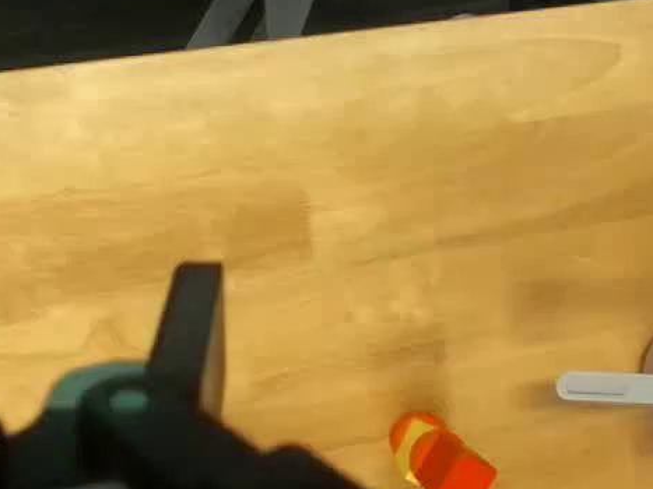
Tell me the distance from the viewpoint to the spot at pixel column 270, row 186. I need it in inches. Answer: 24.9 in
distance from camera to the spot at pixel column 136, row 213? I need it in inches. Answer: 24.1 in
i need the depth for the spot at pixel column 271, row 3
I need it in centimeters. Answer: 134.2 cm
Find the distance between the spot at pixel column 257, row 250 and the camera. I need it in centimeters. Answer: 63.7 cm
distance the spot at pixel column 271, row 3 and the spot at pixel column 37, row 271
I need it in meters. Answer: 0.818 m
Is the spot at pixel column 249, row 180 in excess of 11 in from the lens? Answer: yes
